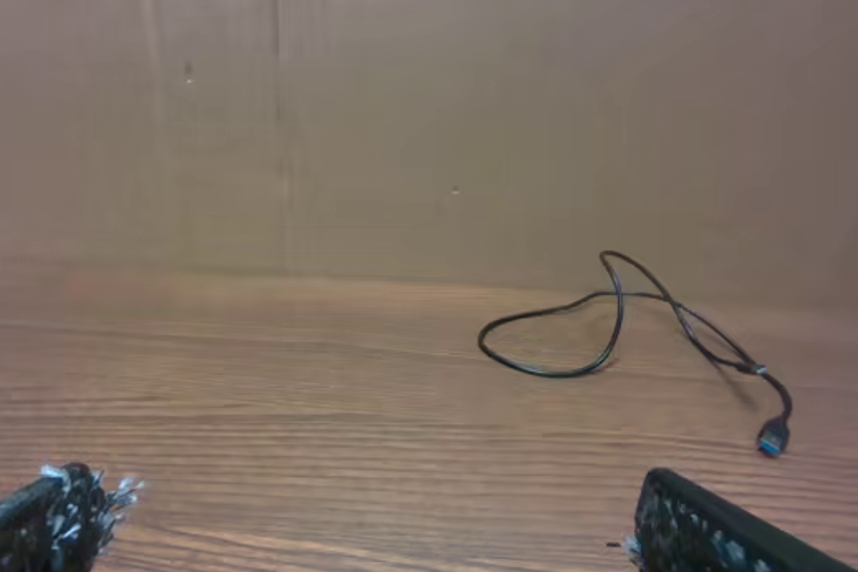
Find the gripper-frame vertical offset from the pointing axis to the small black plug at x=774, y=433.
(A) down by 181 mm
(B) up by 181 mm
(A) down by 181 mm

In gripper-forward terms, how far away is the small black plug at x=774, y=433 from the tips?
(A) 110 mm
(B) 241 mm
(B) 241 mm

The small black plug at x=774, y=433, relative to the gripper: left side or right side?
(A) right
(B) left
(A) right

